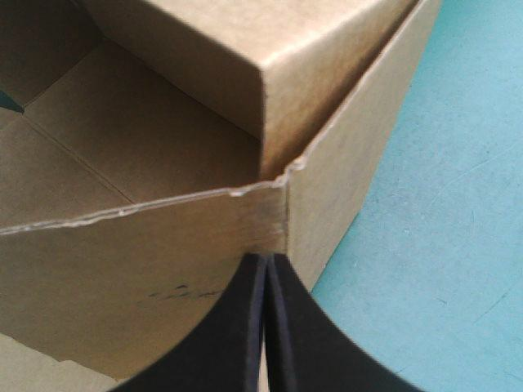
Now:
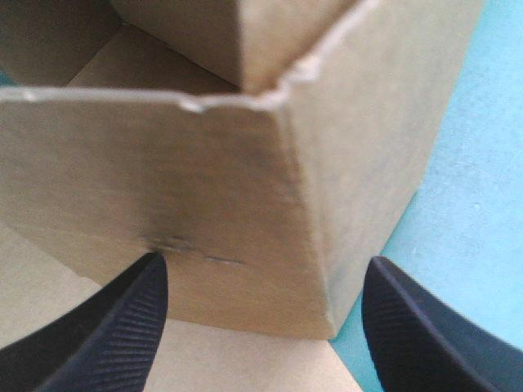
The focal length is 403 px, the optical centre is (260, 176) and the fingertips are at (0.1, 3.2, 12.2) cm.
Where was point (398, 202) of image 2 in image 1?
[342, 224]
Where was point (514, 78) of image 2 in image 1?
[443, 128]
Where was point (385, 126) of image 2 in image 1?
[337, 179]
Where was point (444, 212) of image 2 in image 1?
[381, 234]
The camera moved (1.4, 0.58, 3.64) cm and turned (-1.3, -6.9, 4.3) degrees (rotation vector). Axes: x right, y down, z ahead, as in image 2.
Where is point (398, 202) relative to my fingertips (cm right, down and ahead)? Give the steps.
In image 1: (342, 224)
Lens distortion: small
Without the rotation = (342, 224) rotated by (1.3, 6.9, -4.3) degrees = (397, 208)
Disparity in y = 208 − 202 = 6 px, too small to triangulate
Depth by eye ≈ 18.9 cm
Right of the camera = (x − centre x) × depth / focal length = (398 − 260) × 18.9 / 403 = 6.5 cm
Down from the camera = (y − centre y) × depth / focal length = (202 − 176) × 18.9 / 403 = 1.2 cm
Offset = (right, down, depth) − fingertips = (6.5, 1.2, 18.9) − (0.1, 3.2, 12.2) = (6.4, -2.0, 6.7) cm
Between the fingers? no
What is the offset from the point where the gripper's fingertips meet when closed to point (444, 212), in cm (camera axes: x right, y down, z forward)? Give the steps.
In image 1: (381, 234)
Lens distortion: small
Without the rotation = (381, 234) rotated by (1.3, 6.9, -4.3) degrees = (440, 216)
Disparity in x = 440 − 444 = -4 px, too small to triangulate
Depth by eye ≈ 22.8 cm
Right of the camera = (x − centre x) × depth / focal length = (444 − 260) × 22.8 / 403 = 10.4 cm
Down from the camera = (y − centre y) × depth / focal length = (212 − 176) × 22.8 / 403 = 2.0 cm
Offset = (right, down, depth) − fingertips = (10.4, 2.0, 22.8) − (0.1, 3.2, 12.2) = (10.3, -1.2, 10.6) cm
Between the fingers? no
